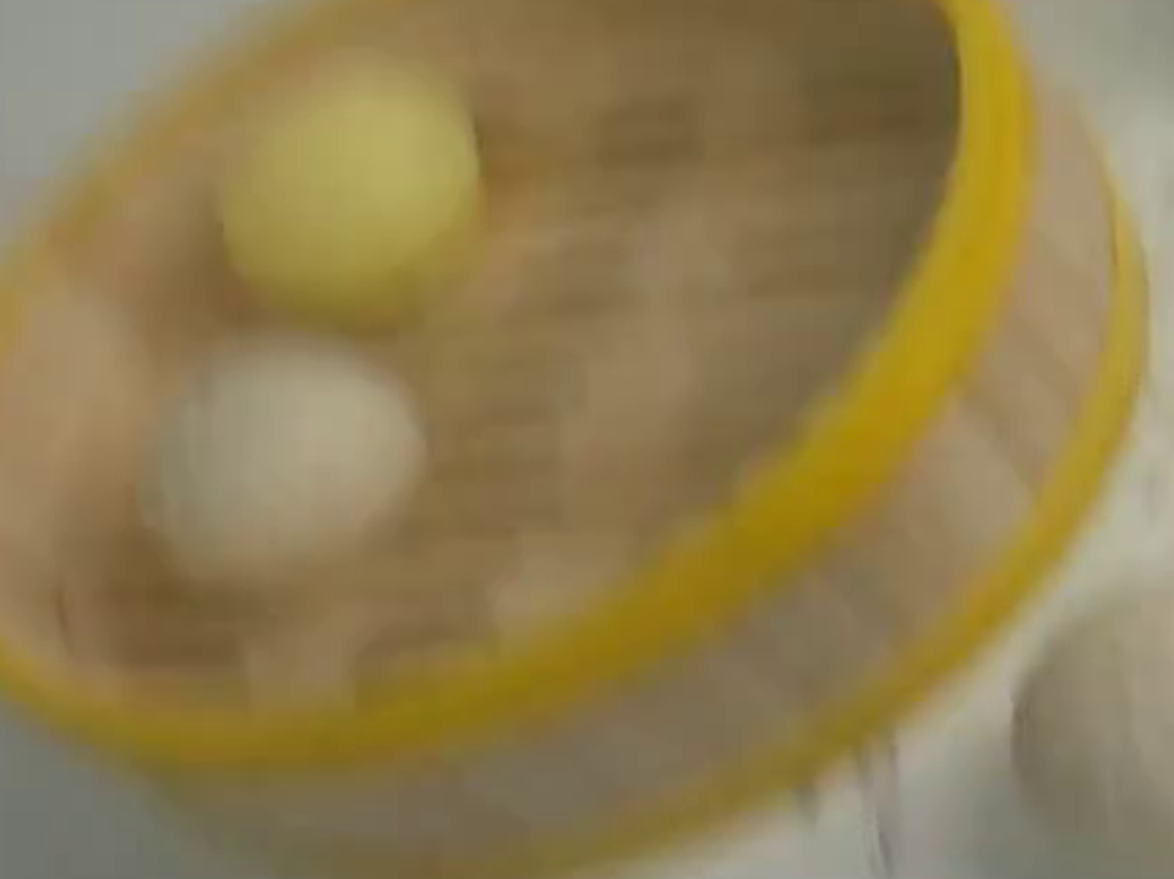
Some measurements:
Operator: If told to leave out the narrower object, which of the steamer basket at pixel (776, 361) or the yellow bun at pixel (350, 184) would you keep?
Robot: The steamer basket.
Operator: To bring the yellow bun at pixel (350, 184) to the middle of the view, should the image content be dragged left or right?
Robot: Right.
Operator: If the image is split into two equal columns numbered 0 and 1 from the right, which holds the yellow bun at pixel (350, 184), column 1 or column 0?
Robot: Column 1.
